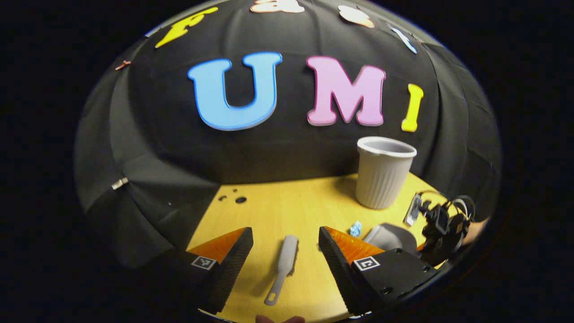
**distance camera the point at 274,58**
Roughly 12.6 inches.

**Give the depth of the point at 269,94 relative to the camera.**
15.2 inches, roughly.

**Depth to the point at 221,178, please.**
22.7 inches, roughly.

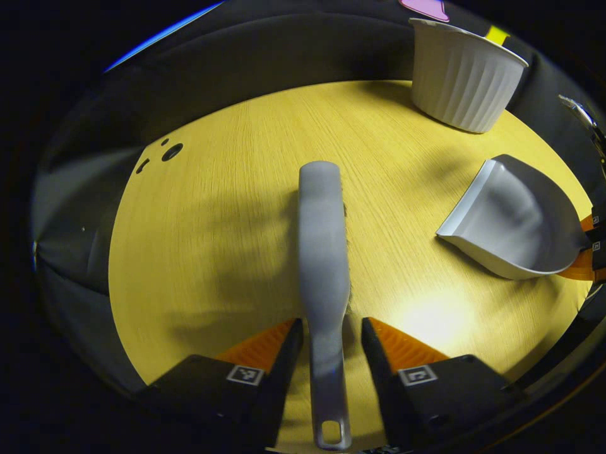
**distance camera the point at 242,183**
Roughly 9.5 inches.

**Give the depth of the yellow table at 212,240 relative to the camera.**
8.4 inches, roughly.

**Depth to the point at 216,185, please.**
9.9 inches, roughly.

